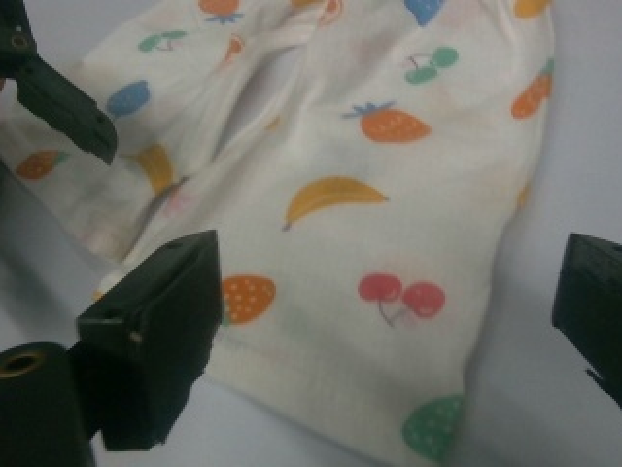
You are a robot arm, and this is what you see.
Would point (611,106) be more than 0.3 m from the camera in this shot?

nope

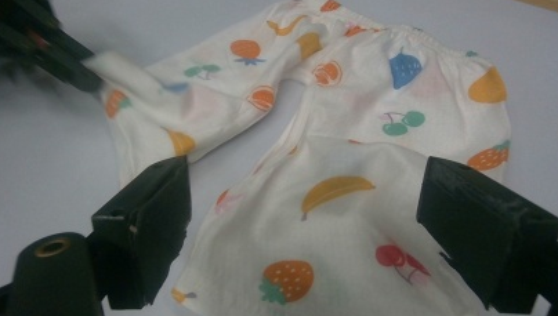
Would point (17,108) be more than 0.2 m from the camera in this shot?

yep

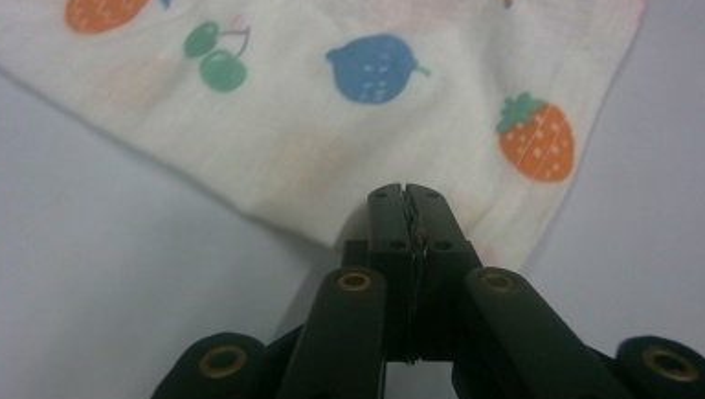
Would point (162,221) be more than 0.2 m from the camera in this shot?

nope

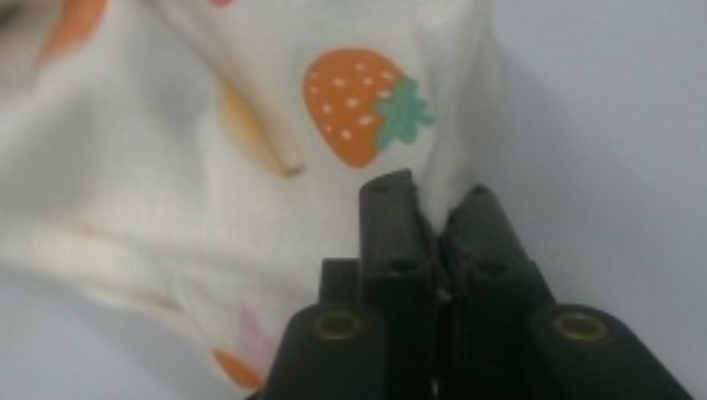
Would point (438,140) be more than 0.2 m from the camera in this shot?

nope

